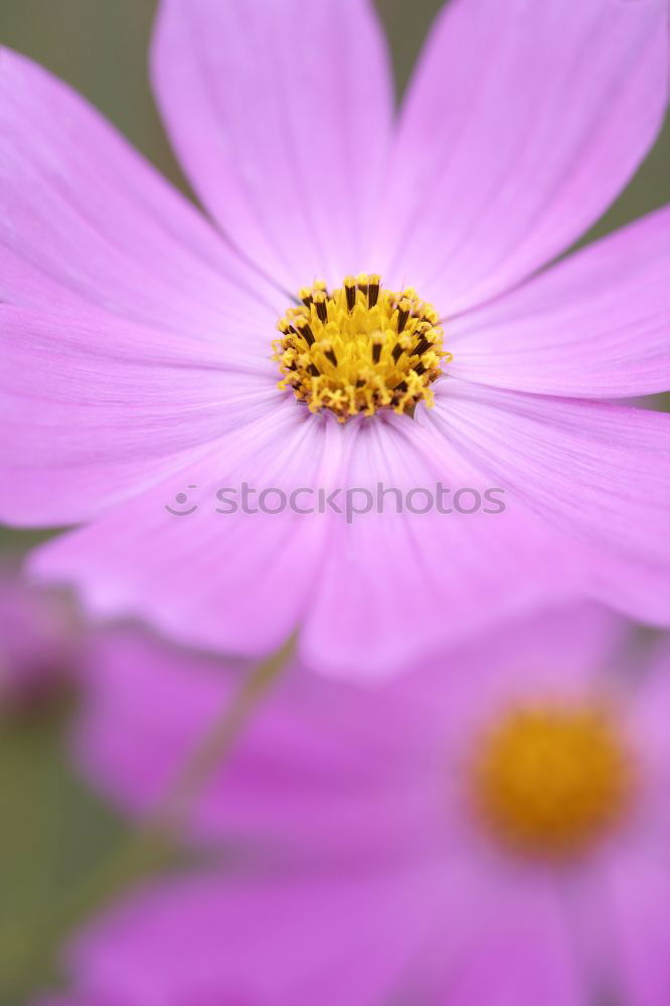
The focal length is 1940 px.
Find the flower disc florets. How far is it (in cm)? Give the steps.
Position in the image: (359, 349)
Edge pixels: (275, 347), (450, 357)
Size in the image = sqrt((450 - 275)^2 + (357 - 347)^2) = 175 px
Real size ≈ 1.4 cm
Depth = focal length * real size / size in the image = 1940 * 1.4 / 175 = 15.5 cm
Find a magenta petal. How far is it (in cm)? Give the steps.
Position in the image: (277, 760)
Edge pixels: (84, 702), (440, 799)
Size in the image = sqrt((440 - 84)^2 + (799 - 702)^2) = 369 px
Real size ≈ 3.6 cm
Depth = focal length * real size / size in the image = 1940 * 3.6 / 369 = 18.9 cm
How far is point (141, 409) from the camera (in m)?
0.14
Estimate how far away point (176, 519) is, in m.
0.14
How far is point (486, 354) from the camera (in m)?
0.16
